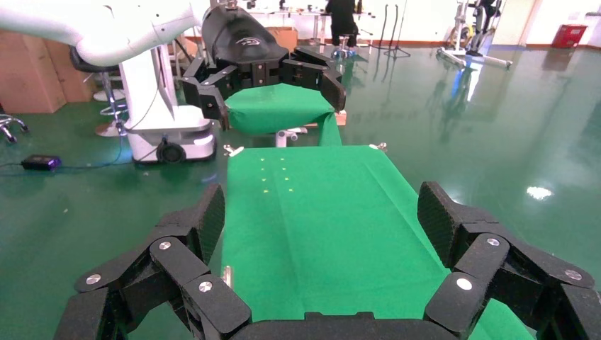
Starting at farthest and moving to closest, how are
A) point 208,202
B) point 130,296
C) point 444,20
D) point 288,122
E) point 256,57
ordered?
point 444,20, point 288,122, point 256,57, point 208,202, point 130,296

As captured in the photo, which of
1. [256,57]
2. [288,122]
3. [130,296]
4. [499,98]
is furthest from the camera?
[499,98]

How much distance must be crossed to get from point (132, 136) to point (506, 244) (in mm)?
1912

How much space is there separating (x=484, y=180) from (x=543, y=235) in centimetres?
47.6

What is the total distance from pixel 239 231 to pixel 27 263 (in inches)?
44.26

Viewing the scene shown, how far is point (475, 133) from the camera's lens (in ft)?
8.014

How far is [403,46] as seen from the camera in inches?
187.76

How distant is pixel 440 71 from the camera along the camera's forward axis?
375.0cm

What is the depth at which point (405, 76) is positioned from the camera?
3.590 meters

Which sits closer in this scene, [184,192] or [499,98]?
[184,192]

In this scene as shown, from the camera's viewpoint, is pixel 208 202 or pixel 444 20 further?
pixel 444 20

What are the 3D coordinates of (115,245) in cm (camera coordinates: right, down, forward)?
(-81.5, 31.5, 134.0)

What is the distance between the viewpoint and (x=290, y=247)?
702 mm

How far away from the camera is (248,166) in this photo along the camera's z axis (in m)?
0.978

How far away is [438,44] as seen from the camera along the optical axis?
474.4 cm

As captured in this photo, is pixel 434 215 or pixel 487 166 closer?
pixel 434 215

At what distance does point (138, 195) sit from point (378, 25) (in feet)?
13.480

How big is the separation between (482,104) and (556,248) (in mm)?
1850

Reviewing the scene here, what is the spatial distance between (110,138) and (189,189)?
900mm

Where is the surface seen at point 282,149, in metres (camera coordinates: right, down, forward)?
(-0.069, -0.082, 1.073)

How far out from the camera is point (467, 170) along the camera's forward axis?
2015mm

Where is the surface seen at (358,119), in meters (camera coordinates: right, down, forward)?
(0.477, -0.457, 2.616)

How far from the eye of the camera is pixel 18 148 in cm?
200.0
